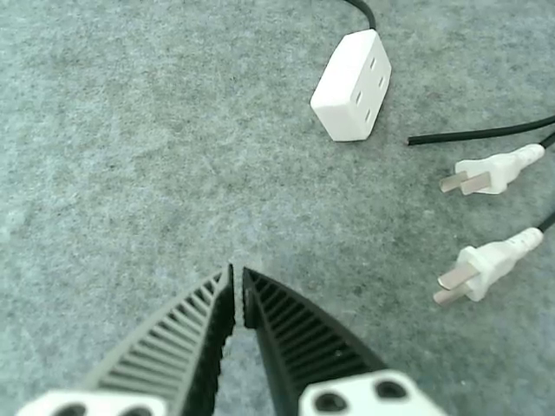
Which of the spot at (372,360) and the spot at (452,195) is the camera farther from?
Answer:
My answer is the spot at (452,195).
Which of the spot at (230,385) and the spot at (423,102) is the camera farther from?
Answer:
My answer is the spot at (423,102).
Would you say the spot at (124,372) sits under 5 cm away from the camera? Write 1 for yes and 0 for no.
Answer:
0
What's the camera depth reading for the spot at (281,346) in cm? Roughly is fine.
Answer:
Estimated at 9 cm.
